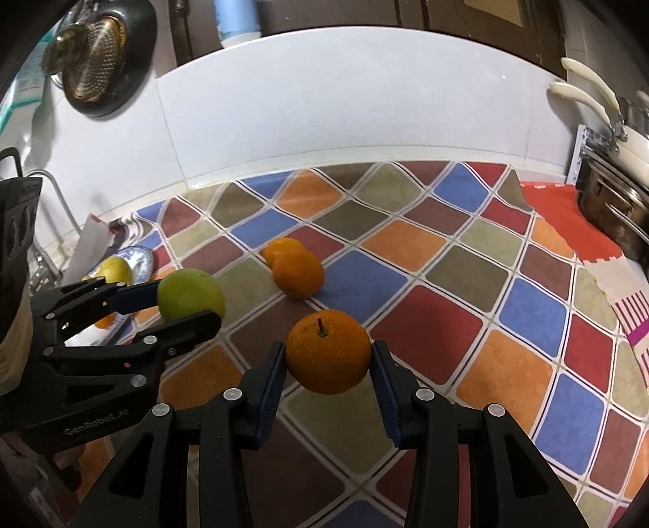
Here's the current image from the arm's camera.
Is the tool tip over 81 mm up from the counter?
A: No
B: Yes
A: No

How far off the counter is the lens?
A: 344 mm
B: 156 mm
B: 156 mm

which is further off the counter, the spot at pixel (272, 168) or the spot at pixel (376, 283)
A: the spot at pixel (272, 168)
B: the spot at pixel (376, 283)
A: the spot at pixel (272, 168)

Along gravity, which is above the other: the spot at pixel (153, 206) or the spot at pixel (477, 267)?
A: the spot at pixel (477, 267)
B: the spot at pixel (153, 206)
B: the spot at pixel (153, 206)

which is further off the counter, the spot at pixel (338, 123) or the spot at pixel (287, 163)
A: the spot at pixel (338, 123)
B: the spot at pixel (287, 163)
A: the spot at pixel (338, 123)

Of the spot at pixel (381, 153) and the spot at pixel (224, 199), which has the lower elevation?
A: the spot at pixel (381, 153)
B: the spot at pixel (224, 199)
B: the spot at pixel (224, 199)

